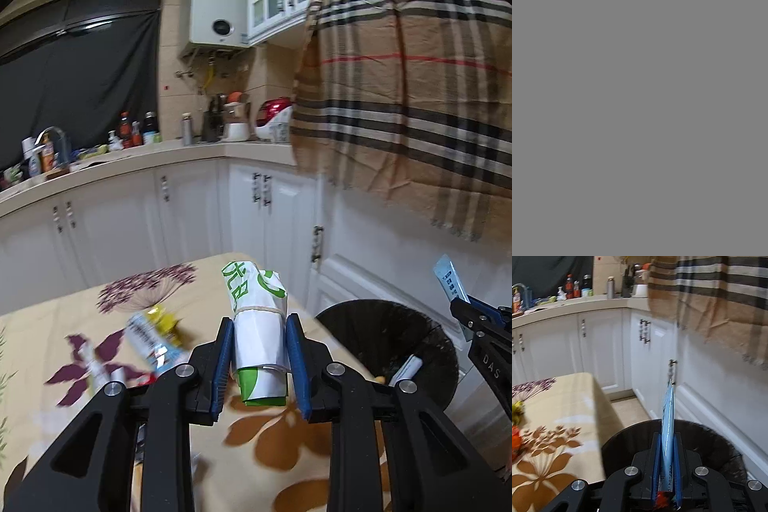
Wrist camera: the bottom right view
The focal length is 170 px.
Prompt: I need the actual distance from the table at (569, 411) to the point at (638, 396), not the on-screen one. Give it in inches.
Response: 38.0 inches

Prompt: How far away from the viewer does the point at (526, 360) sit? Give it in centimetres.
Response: 97.3 centimetres

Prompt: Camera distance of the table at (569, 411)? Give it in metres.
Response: 0.292 metres

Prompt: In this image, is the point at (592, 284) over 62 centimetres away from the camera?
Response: yes

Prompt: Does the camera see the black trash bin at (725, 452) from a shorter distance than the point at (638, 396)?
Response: yes

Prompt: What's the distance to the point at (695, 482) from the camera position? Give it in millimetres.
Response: 66 millimetres

